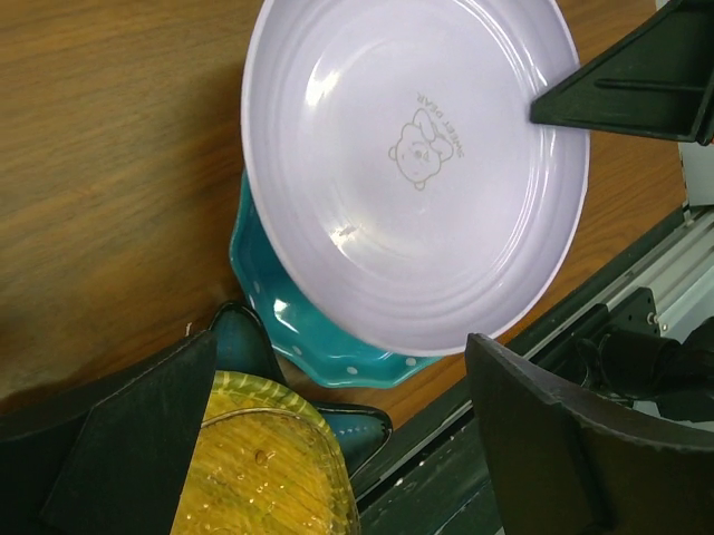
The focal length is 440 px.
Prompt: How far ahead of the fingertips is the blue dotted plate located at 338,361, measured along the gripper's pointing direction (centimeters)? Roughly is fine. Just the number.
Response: 7

